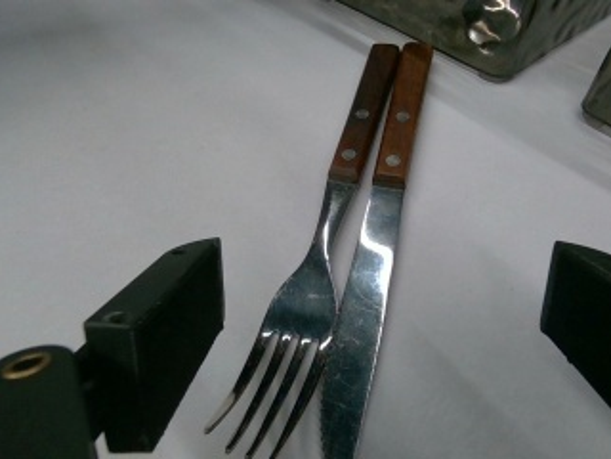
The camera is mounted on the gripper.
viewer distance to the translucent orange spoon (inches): not in the image
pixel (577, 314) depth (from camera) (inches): 3
